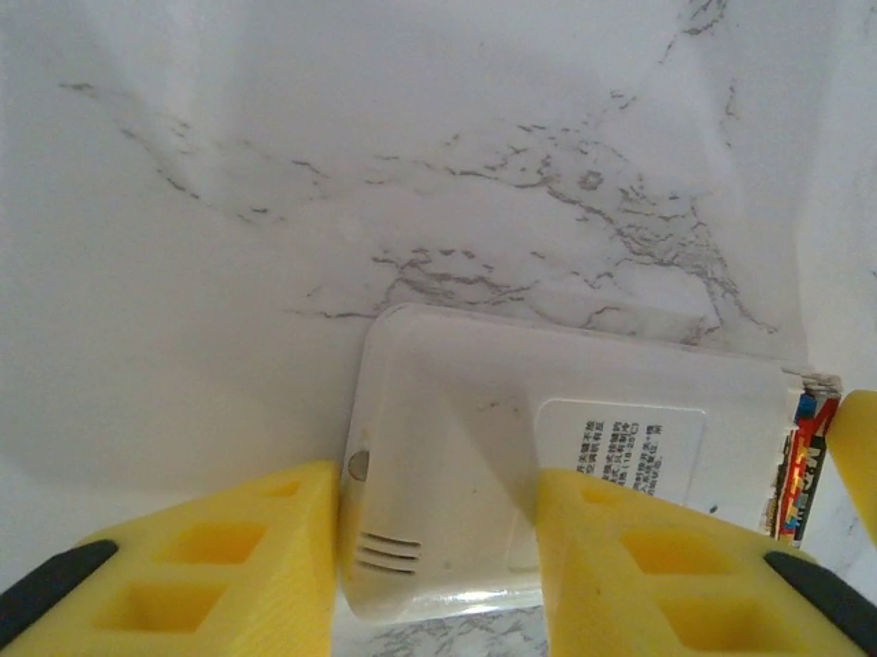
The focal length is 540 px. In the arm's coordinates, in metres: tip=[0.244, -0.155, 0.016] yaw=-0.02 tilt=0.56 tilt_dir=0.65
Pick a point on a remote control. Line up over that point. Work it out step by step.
Remote control: at (550, 460)
Going straight down, the gripper lands at: (442, 493)
Error right in the picture ≈ 0.014 m
Error up in the picture ≈ 0.008 m
Picture right, in the arm's axes = (cos(yaw), sin(yaw)) = (cos(-0.02), sin(-0.02)) = (1.000, -0.020)
Picture up, in the arm's axes = (-sin(yaw), cos(yaw)) = (0.020, 1.000)
Move = error right · picture right + error up · picture up = 0.014 · (1.000, -0.020) + 0.008 · (0.020, 1.000) = (0.014, 0.008) m
Target = tip + move = (0.244, -0.155) + (0.014, 0.008) = (0.258, -0.147) m
Length of the move = √(0.014² + 0.008²) = 0.016 m
Lined up to begin with (within 0.02 m)? 0.016 < 0.02, so yes
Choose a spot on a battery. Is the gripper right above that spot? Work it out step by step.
Battery: at (799, 472)
Going straight down, the gripper lands at: (442, 493)
Error right in the picture ≈ 0.092 m
Error up in the picture ≈ -0.011 m (measured in the arm's xy plane; from this camera angle, the point appears above the landing spot)
Picture right, in the arm's axes = (cos(yaw), sin(yaw)) = (cos(-0.02), sin(-0.02)) = (1.000, -0.020)
Picture up, in the arm's axes = (-sin(yaw), cos(yaw)) = (0.020, 1.000)
Move = error right · picture right + error up · picture up = 0.092 · (1.000, -0.020) + (-0.011) · (0.020, 1.000) = (0.092, -0.013) m
Target = tip + move = (0.244, -0.155) + (0.092, -0.013) = (0.336, -0.168) m
Length of the move = √(0.092² + (-0.013)²) = 0.093 m
Lined up (within 0.02 m)? 0.093 ≥ 0.02, so no
